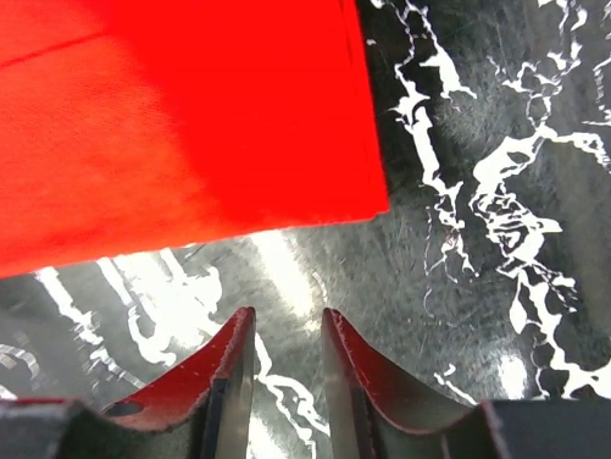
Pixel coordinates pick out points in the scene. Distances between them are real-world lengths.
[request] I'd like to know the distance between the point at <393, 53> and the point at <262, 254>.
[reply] 9.6 centimetres.
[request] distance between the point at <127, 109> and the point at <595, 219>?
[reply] 18.5 centimetres.
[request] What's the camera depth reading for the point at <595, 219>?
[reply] 18.2 centimetres.
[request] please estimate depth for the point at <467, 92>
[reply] 17.1 centimetres.
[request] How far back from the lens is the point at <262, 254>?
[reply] 21.0 centimetres.
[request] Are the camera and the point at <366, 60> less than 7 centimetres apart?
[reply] Nope.
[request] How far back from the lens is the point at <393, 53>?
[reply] 17.0 centimetres.
